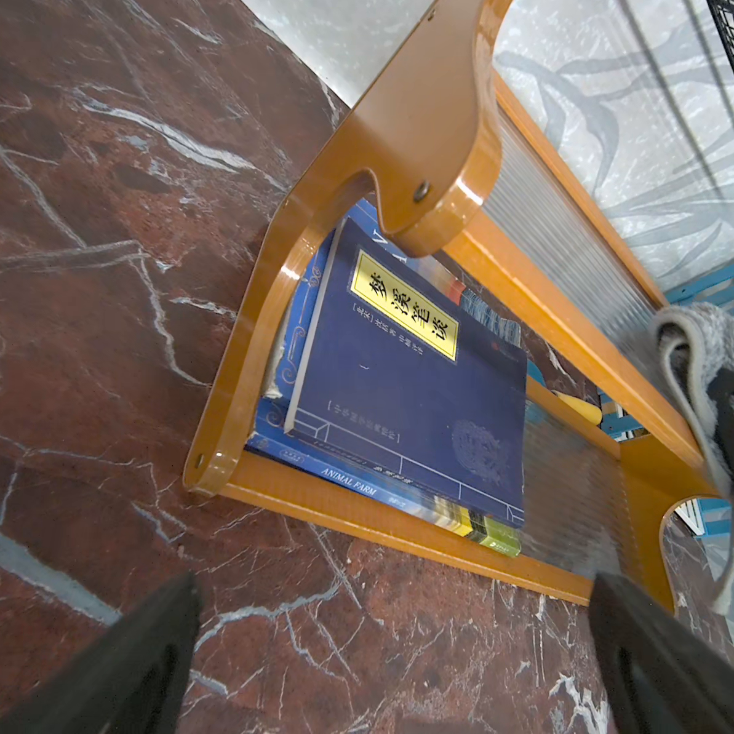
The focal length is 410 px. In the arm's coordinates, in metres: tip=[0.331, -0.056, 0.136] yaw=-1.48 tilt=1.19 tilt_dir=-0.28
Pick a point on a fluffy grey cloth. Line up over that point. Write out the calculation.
Fluffy grey cloth: at (706, 340)
Spot straight below the gripper: (192, 623)
Gap right in the picture ≈ 0.186 m
Gap up in the picture ≈ 0.128 m
Picture right, in the arm's axes = (cos(yaw), sin(yaw)) = (cos(-1.48), sin(-1.48)) = (0.091, -0.996)
Picture up, in the arm's axes = (-sin(yaw), cos(yaw)) = (0.996, 0.091)
Move = gap right * picture right + gap up * picture up = 0.186 * (0.091, -0.996) + 0.128 * (0.996, 0.091) = (0.144, -0.174) m
New position = tip + move = (0.331, -0.056) + (0.144, -0.174) = (0.475, -0.230) m
Distance to move = sqrt(0.144^2 + (-0.174)^2) = 0.226 m
Lined up before the move (within 0.02 m)? 0.226 >= 0.02, so no
